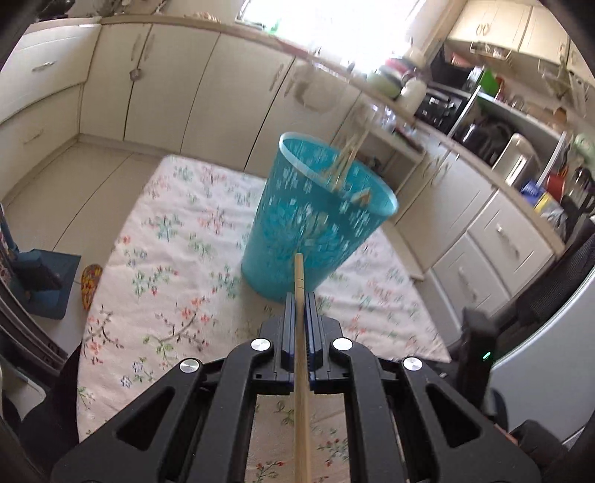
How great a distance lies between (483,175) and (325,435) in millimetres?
972

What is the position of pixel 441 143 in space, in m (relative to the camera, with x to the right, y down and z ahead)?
(0.700, -0.475, 0.868)

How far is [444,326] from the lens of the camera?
0.700m

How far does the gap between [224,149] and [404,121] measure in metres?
0.999

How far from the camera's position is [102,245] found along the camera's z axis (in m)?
0.583

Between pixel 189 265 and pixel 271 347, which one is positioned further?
pixel 189 265

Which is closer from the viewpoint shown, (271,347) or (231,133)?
(271,347)

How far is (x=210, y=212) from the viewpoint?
12.27 inches

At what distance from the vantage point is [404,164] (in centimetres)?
107.3

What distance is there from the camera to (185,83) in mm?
784

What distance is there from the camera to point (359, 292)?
0.336 m

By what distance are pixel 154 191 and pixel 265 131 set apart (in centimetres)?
89.1

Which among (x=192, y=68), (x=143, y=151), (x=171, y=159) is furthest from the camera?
(x=143, y=151)

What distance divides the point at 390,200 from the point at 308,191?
0.101m

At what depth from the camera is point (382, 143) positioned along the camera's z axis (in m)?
1.105

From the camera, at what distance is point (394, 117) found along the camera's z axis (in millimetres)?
833

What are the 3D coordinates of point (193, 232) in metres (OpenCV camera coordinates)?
(-0.131, -0.012, 0.273)

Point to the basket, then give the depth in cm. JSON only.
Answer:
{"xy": [316, 219], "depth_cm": 17.6}
